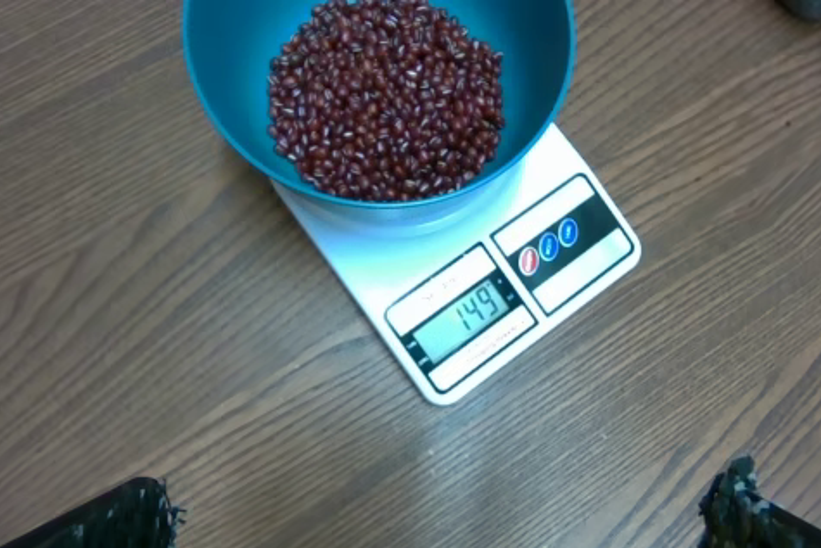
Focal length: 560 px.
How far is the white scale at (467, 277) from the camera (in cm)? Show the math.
True size ≈ 15.0 cm
Opposite edges: (356, 299), (572, 146)
Size in the image = √((572 − 356)² + (299 − 146)²) = 265 px
Distance = focal length × true size ÷ size in the image = 560 × 15.0 ÷ 265 = 31.7 cm
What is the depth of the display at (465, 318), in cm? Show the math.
True size ≈ 5.0 cm
Opposite edges: (424, 349), (498, 294)
Size in the image = √((498 − 424)² + (349 − 294)²) = 92 px
Distance = focal length × true size ÷ size in the image = 560 × 5.0 ÷ 92 = 30.4 cm
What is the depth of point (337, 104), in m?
0.278
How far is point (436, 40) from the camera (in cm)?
29.3
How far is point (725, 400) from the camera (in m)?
0.325
